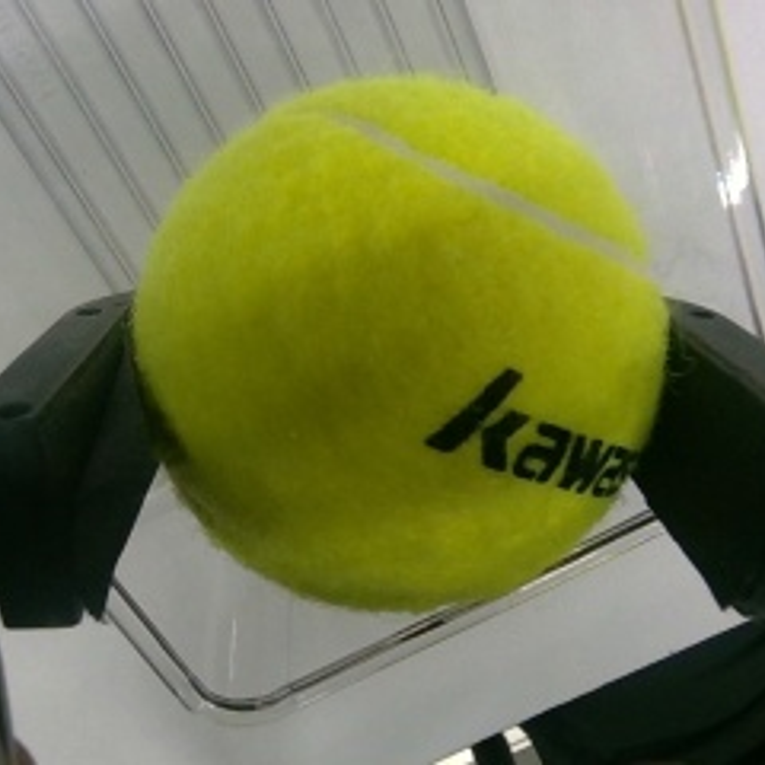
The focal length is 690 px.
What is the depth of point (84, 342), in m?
0.087
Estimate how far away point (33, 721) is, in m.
0.190
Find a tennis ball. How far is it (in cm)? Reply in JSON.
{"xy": [400, 310], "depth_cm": 6.0}
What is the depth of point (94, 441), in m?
0.083
